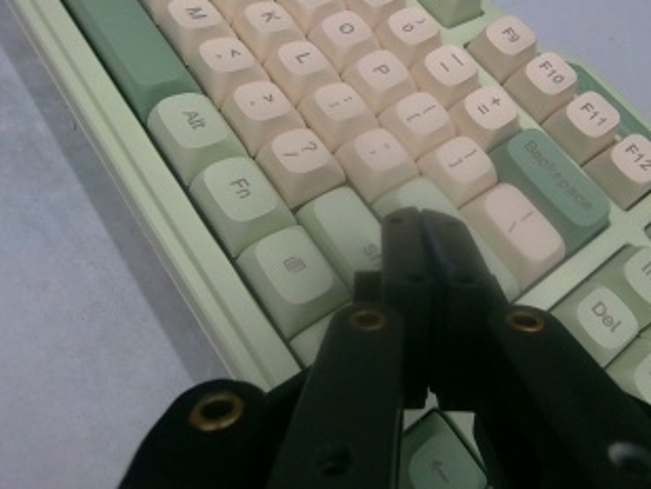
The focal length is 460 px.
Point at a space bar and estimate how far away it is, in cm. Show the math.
Location: (142, 64)
Opposite edges: (97, 56), (150, 21)
Apparent span = √((150 - 97)² + (56 - 21)²) = 64 px
Actual span ≈ 1.7 cm
Distance from the camera = focal length · actual span / apparent span = 460 · 1.7 / 64 = 12.2 cm
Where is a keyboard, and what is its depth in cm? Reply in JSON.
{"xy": [296, 108], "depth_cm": 13.1}
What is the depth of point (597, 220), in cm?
12.4
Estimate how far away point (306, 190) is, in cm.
11.4
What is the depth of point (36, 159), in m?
0.131
